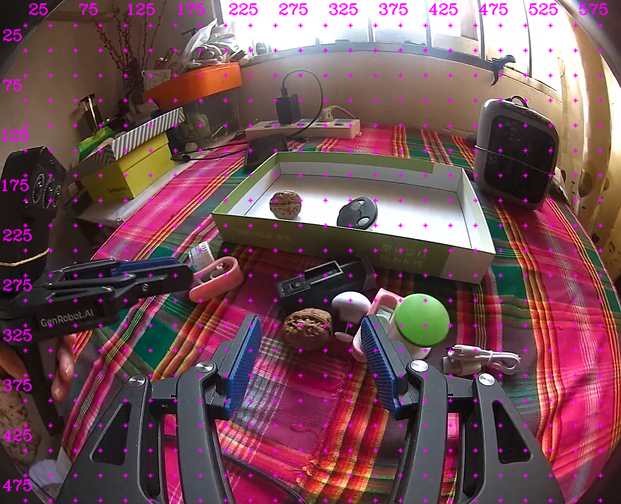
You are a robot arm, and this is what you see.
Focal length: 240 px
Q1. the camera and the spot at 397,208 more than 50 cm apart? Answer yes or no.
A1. No

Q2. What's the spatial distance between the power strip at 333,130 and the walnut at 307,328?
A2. Roughly 41.0 cm

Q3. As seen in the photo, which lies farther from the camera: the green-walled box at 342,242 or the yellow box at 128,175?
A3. The yellow box

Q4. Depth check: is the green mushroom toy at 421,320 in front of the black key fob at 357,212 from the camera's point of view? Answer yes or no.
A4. Yes

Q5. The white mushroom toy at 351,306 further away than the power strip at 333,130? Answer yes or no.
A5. No

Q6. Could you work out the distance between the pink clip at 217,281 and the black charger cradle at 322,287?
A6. Roughly 8.2 cm

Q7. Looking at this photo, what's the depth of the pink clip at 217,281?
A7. Roughly 17.5 cm

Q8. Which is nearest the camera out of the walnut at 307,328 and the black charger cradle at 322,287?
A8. The walnut

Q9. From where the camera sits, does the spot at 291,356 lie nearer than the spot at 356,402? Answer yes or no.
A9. No

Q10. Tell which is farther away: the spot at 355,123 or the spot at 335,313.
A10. The spot at 355,123

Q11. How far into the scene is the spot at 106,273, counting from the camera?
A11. Roughly 13.6 cm

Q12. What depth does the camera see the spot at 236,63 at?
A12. Roughly 45.4 cm

